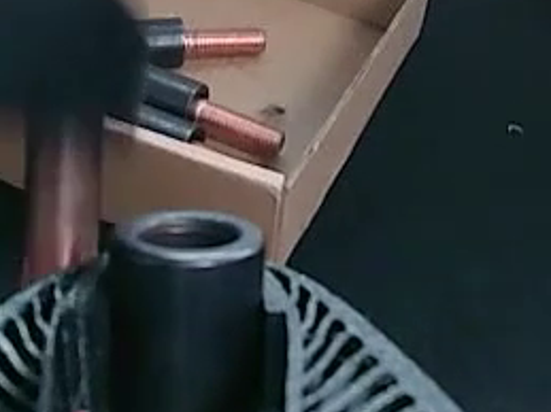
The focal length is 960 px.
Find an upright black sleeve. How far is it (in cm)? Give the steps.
Location: (179, 370)
Opposite edges: (106, 375), (264, 369)
Span in pixels = √((264 - 106)² + (375 - 369)²) = 158 px
True span ≈ 2.1 cm
Depth = focal length × true span / span in pixels = 960 × 2.1 / 158 = 12.8 cm
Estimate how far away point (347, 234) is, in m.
0.307
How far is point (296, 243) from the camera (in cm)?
30.3
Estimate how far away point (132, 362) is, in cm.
12.4
